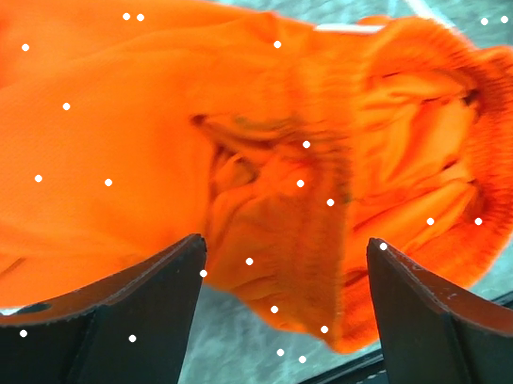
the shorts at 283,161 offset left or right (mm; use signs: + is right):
-4
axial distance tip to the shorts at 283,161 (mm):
56
